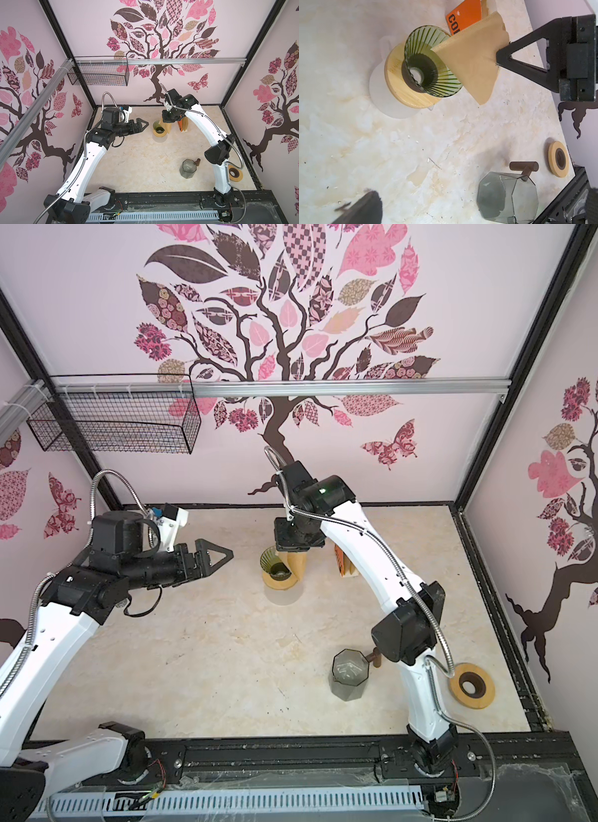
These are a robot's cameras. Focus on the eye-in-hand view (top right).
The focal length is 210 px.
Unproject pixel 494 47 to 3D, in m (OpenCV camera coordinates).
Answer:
(0.055, -0.072, 0.240)

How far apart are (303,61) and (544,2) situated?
768mm

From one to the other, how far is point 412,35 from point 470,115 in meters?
0.265

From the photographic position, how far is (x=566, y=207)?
64.4 cm

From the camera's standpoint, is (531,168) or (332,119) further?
(531,168)

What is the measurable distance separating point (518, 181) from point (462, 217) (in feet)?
0.424

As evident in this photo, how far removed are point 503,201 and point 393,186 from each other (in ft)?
0.666

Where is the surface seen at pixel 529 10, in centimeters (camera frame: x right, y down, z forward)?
(33.1, -38.8, 79.0)

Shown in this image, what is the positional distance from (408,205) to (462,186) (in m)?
0.115

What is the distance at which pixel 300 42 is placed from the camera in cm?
34.5

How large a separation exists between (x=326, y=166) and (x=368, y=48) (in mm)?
186

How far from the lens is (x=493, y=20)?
22.6 centimetres

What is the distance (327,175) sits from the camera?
0.342 m

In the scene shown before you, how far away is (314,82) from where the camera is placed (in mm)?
348

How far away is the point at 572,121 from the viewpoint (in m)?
0.758

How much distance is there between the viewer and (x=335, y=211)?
34.2 centimetres

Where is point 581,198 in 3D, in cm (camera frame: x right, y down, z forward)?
(45.5, 27.4, 70.2)

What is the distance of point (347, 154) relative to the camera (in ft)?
1.176

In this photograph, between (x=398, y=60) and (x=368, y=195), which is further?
(x=398, y=60)

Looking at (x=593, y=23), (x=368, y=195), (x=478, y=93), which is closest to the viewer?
(x=368, y=195)

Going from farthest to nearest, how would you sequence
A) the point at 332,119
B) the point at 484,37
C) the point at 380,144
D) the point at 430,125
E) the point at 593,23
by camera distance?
the point at 430,125 → the point at 380,144 → the point at 332,119 → the point at 484,37 → the point at 593,23

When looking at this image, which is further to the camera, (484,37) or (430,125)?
(430,125)

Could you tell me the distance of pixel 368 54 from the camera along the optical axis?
1.301 ft
